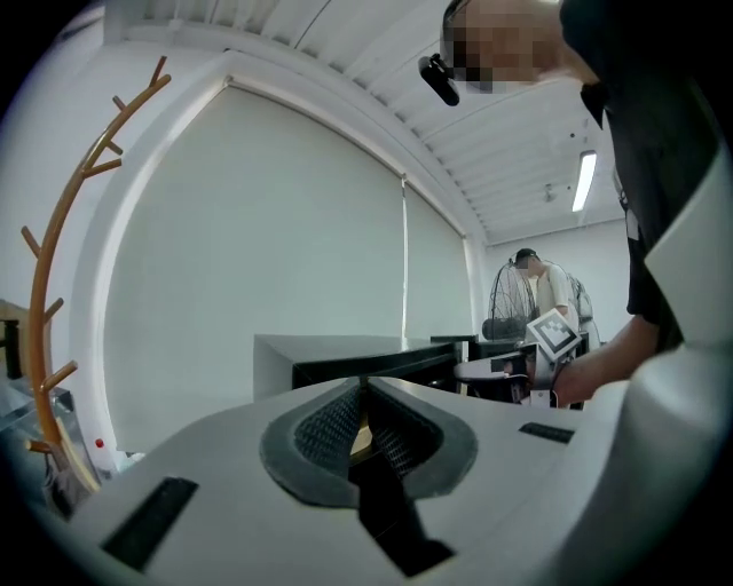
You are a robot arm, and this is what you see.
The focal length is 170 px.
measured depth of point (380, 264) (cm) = 121.8
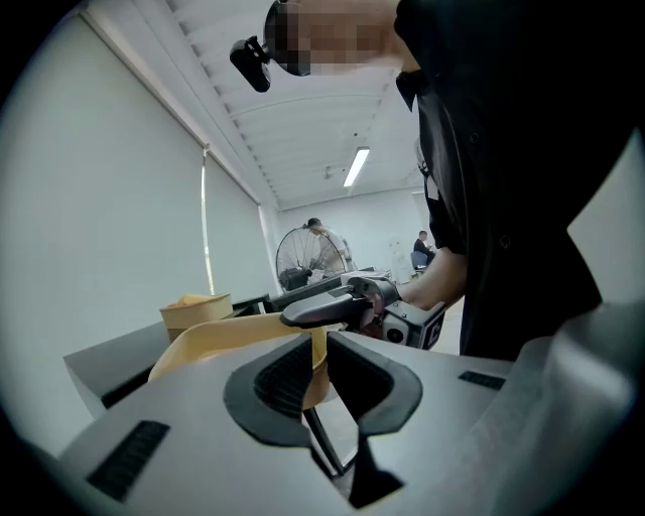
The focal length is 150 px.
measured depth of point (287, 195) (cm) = 337.5
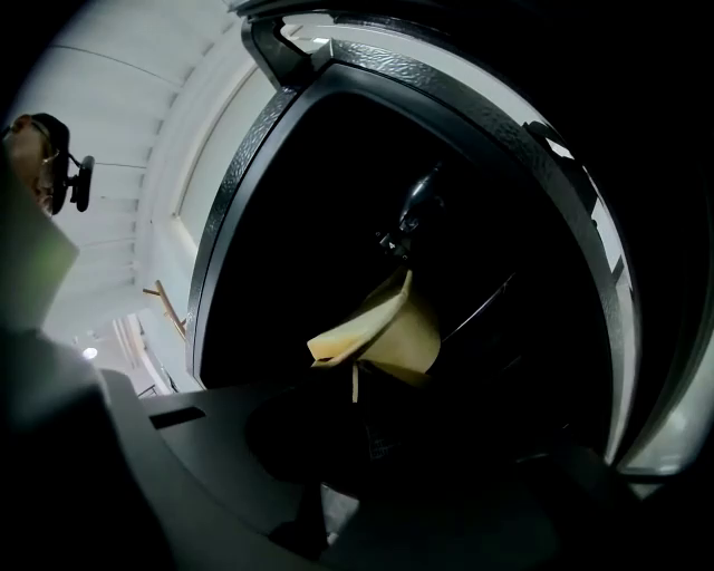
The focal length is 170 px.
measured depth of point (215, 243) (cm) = 9.0
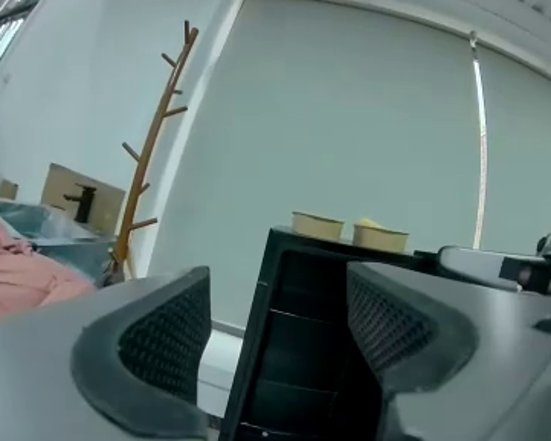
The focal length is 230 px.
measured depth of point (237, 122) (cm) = 111.9
